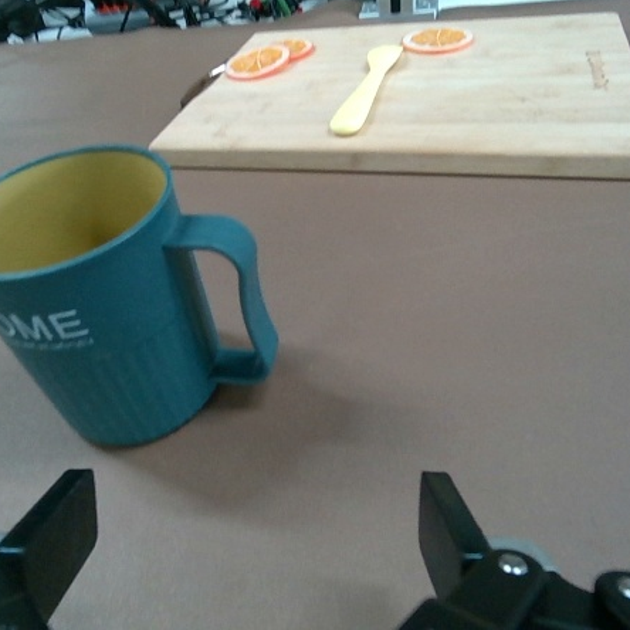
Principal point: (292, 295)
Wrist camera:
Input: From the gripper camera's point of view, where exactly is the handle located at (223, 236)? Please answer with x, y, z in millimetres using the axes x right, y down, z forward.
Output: -23, -20, 186
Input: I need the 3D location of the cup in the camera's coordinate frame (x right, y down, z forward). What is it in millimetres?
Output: -96, -27, 237
